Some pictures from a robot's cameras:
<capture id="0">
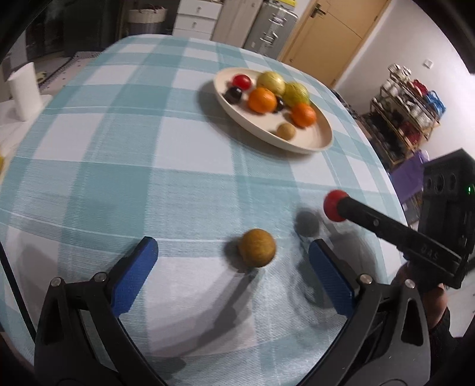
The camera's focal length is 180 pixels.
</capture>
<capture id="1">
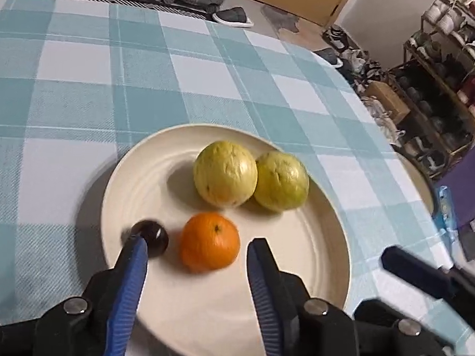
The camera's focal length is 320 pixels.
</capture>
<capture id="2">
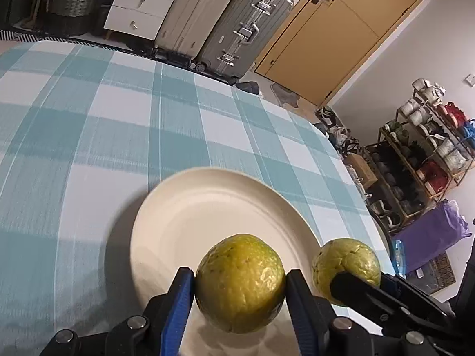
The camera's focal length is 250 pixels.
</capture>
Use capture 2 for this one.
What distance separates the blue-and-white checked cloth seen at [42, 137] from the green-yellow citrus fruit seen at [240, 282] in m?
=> About 0.286 m
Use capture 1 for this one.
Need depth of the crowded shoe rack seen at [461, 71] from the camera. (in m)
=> About 1.493 m
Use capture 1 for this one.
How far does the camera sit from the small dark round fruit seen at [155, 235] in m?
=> About 0.241 m
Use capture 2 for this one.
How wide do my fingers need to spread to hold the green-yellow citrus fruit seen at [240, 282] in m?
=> About 0.049 m
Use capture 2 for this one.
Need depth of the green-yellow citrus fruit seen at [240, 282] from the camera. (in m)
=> About 0.118 m
